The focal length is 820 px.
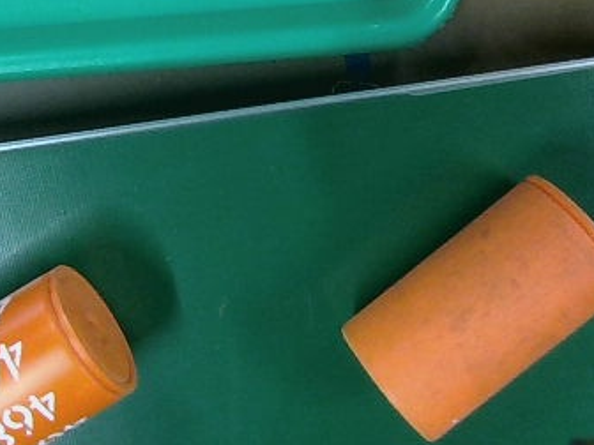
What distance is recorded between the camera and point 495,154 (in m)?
0.283

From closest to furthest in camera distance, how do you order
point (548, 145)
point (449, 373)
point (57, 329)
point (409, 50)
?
point (57, 329) < point (449, 373) < point (548, 145) < point (409, 50)

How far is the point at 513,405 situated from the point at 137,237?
0.146m

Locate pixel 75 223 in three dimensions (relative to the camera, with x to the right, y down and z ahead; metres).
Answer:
(-0.074, 0.000, 0.270)

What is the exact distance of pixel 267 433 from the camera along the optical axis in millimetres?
292

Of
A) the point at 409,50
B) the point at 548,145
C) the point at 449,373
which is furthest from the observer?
the point at 409,50

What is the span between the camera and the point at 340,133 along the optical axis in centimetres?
27.5

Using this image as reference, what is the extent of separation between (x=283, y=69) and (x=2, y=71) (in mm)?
110

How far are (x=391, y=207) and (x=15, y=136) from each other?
15.6cm

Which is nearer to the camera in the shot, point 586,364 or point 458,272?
point 458,272

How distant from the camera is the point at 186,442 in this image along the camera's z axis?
28.9 cm

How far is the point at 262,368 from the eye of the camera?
0.944 feet

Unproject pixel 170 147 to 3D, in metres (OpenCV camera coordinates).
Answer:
(-0.042, -0.025, 0.268)

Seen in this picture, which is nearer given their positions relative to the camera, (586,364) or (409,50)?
(586,364)

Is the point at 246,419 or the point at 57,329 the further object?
the point at 246,419

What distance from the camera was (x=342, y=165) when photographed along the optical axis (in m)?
0.277

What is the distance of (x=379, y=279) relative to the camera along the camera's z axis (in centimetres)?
28.8

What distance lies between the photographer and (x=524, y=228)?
0.264 metres

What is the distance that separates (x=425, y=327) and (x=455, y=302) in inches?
0.48

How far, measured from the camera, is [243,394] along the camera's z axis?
0.946 ft

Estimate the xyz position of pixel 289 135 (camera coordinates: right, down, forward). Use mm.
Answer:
(-3, -29, 272)

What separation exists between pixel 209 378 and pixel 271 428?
0.093 ft

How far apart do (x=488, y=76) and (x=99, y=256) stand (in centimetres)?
14.4
